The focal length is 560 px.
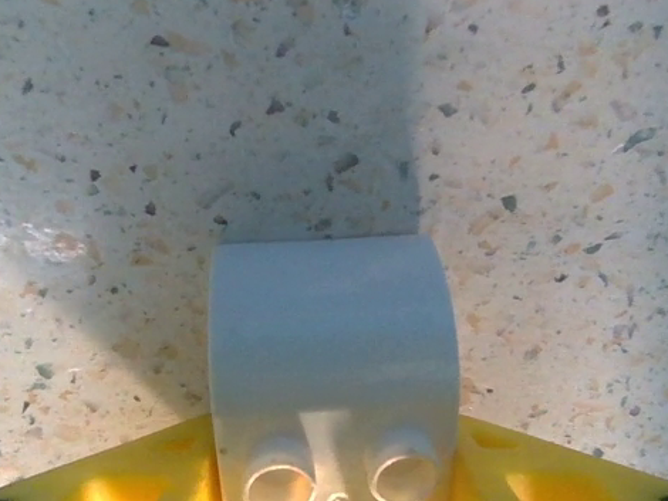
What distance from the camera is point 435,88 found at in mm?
76

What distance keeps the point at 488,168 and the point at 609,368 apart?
47mm

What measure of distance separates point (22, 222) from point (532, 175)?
73 millimetres

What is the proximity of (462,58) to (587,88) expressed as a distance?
1.9 centimetres

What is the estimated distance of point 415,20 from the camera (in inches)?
2.83

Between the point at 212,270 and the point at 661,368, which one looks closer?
the point at 212,270

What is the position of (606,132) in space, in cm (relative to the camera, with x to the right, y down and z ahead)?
(4.0, -1.7, 8.2)

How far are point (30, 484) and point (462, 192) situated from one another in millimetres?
69

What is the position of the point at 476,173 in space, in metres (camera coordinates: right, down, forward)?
(0.021, -0.011, 0.082)

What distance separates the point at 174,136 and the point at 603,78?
0.199 ft

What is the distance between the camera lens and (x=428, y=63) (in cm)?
7.4

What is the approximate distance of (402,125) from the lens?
7.7 centimetres

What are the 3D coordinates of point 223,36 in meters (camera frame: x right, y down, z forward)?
(-0.014, -0.027, 0.069)

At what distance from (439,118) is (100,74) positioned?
0.149ft

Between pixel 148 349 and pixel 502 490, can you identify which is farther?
pixel 148 349

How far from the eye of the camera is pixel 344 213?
81mm

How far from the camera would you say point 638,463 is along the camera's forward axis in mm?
112

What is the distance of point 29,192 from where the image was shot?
0.242ft

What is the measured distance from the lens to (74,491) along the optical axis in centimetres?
6.7

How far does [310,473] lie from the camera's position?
73 mm
